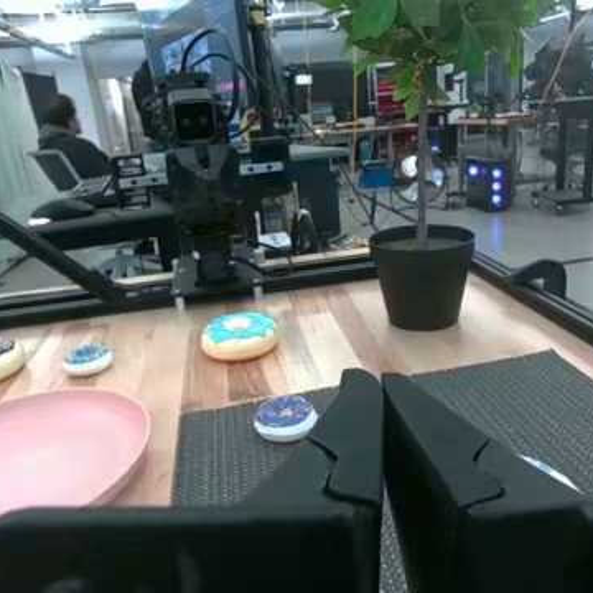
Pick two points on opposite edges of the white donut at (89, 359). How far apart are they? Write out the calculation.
True span ≈ 4.8 cm
Edge pixels: (65, 360), (111, 360)
Span in the image = 111 - 65 = 46 px
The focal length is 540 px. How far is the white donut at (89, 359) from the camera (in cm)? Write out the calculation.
Depth = focal length · true span / span in the image = 540 · 4.8 / 46 = 56.3 cm
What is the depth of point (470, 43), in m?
0.482
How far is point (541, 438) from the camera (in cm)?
39.1
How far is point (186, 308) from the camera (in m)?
0.725
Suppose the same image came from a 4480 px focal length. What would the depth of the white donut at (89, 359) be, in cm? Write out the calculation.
Depth = focal length · true span / span in the image = 4480 · 4.8 / 46 = 467.5 cm
